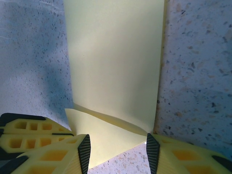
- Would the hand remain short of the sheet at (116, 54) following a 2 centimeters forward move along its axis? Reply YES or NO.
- YES.
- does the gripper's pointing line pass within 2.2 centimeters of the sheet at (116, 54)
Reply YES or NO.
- NO.
